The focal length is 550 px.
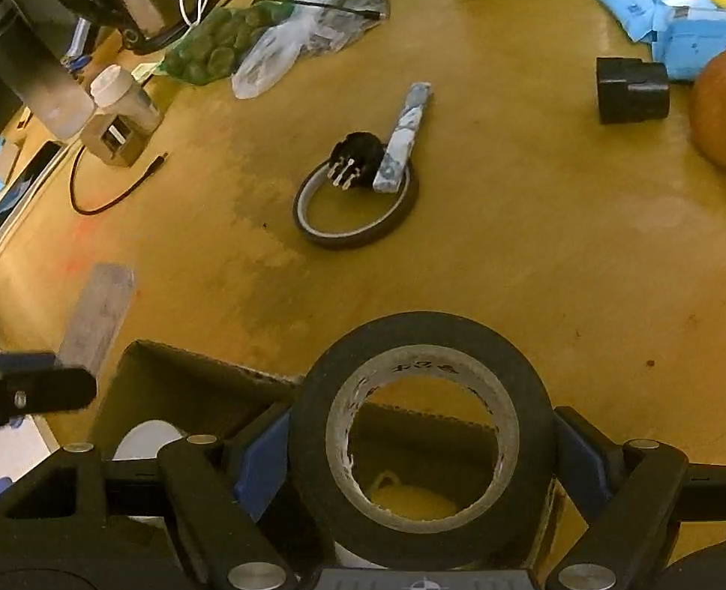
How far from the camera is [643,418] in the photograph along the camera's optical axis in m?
0.243

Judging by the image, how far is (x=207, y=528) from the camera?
6.8 cm

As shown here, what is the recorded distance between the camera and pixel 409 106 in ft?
1.302

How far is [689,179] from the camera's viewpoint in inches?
11.64

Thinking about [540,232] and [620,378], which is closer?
[620,378]

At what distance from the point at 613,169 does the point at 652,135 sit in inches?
1.61

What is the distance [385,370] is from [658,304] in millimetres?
197

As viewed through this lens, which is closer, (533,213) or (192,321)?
(533,213)

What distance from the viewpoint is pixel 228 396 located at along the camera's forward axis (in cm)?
32.4

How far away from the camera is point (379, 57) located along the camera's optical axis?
0.472m

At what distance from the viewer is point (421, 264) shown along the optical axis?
0.340m

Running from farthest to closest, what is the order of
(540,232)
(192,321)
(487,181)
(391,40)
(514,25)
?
(391,40) → (514,25) → (192,321) → (487,181) → (540,232)

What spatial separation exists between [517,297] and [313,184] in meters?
0.177

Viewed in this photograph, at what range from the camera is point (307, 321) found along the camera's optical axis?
0.352 metres

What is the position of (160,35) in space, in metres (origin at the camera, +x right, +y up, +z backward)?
(-0.286, 0.351, -0.680)

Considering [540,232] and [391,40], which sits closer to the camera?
[540,232]

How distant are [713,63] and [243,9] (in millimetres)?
473

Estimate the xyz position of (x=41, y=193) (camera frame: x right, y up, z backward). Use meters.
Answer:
(-0.406, 0.122, -0.615)

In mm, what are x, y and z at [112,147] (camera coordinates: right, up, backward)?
(-258, 147, -521)

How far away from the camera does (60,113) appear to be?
2.104 ft

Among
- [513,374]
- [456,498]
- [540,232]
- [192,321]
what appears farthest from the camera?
[192,321]

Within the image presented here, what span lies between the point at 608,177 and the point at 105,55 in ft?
2.651

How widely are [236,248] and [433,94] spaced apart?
192 mm
